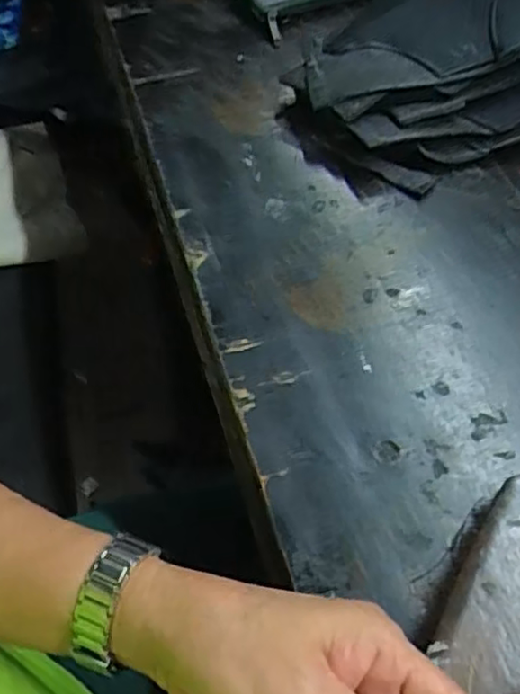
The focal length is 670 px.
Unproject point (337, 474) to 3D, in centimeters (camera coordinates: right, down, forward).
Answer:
(3.9, 6.4, 33.3)

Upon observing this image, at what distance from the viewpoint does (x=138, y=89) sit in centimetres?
48.6

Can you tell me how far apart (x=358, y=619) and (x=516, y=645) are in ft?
0.250

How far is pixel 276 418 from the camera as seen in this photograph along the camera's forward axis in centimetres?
34.8

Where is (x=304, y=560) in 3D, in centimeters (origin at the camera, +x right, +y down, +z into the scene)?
(2.1, 10.1, 31.1)

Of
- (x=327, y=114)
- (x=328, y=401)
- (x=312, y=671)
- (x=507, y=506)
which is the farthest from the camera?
(x=327, y=114)

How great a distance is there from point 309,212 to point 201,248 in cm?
7.2

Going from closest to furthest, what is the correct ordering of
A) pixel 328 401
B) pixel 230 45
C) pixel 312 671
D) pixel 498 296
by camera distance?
pixel 312 671, pixel 328 401, pixel 498 296, pixel 230 45

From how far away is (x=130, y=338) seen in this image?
118.6 centimetres

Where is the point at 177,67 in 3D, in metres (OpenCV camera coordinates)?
(-0.061, -0.205, 0.493)

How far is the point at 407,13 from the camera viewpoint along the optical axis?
0.439 meters

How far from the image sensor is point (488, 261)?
1.316 feet

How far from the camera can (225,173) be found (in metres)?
0.436

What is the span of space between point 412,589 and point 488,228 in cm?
22.0

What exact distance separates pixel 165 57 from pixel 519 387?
35.5 cm

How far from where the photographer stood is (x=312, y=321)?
38.1 cm

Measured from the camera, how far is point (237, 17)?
1.677 ft

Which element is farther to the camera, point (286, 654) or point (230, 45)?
point (230, 45)

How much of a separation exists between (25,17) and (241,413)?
61.5 cm

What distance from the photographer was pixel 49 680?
1.061 feet

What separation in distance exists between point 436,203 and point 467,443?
0.162 m

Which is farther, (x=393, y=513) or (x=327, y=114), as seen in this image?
(x=327, y=114)

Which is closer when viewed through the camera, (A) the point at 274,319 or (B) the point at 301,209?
(A) the point at 274,319
